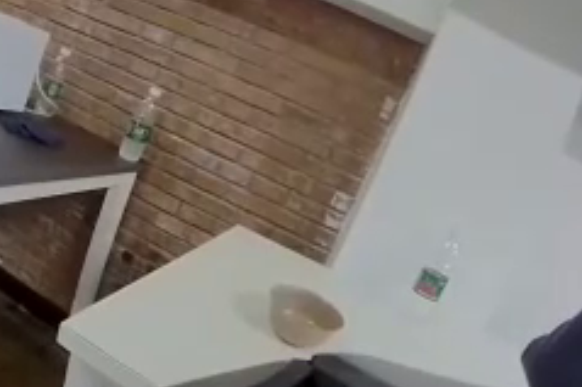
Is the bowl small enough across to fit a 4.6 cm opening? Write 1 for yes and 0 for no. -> 0
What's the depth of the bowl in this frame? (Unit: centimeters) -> approx. 46.5 cm
